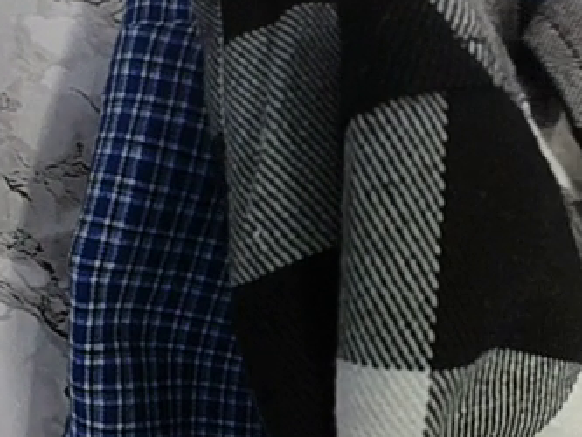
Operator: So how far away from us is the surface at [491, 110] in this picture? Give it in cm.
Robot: 7 cm
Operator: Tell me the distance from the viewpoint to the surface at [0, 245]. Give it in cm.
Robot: 18 cm
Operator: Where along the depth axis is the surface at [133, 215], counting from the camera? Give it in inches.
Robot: 5 in
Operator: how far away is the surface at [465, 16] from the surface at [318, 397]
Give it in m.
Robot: 0.05 m
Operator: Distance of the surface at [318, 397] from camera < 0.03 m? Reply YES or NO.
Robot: NO
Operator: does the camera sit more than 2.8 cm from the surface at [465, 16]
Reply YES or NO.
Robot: YES
